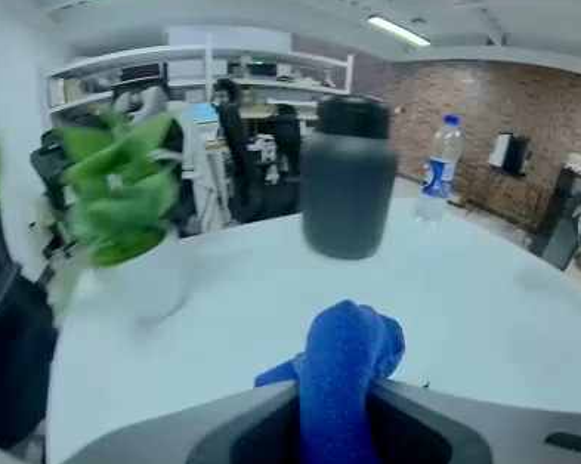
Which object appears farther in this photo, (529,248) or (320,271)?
(529,248)

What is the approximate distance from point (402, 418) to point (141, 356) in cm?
22.0

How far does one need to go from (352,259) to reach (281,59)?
3.477 m

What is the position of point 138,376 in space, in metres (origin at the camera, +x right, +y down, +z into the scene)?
(-0.137, 0.118, 0.154)

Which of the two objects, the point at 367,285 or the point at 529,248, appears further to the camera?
the point at 529,248

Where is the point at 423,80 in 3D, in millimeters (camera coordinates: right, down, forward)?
(2264, -2855, 3284)

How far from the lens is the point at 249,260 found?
12.38 inches

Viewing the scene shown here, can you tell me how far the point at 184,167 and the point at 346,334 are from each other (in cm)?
128.0

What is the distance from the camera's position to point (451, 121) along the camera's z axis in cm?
35.6

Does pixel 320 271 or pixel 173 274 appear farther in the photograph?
pixel 320 271

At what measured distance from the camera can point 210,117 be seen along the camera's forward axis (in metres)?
2.234

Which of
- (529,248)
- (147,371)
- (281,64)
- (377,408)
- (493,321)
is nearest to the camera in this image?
(377,408)

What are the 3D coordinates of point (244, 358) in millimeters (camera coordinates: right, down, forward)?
(-43, 108, 175)

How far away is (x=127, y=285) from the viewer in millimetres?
178

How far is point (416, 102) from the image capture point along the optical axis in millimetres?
3495

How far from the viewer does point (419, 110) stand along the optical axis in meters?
3.482

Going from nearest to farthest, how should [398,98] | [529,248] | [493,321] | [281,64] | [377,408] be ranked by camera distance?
[377,408]
[493,321]
[529,248]
[281,64]
[398,98]

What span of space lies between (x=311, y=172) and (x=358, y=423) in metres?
0.261

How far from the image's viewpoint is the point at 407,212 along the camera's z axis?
0.505 meters

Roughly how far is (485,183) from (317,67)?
3110mm

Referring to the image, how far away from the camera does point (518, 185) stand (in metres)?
2.263

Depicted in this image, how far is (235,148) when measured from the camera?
1153mm

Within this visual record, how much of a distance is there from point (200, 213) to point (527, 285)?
141.7 cm
